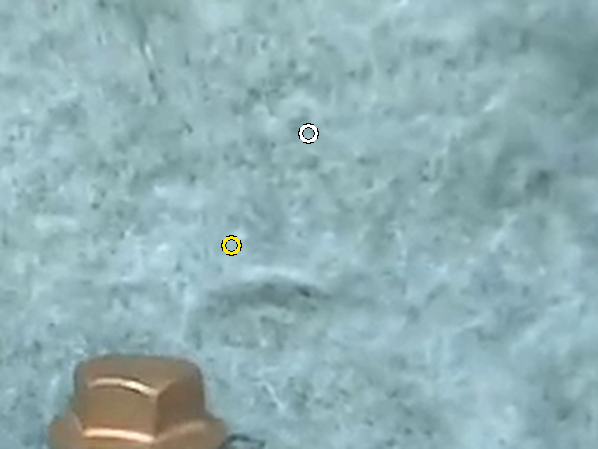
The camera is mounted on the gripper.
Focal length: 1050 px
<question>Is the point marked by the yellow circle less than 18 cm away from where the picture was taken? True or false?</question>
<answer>true</answer>
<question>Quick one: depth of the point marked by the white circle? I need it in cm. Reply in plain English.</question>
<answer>About 13 cm.</answer>
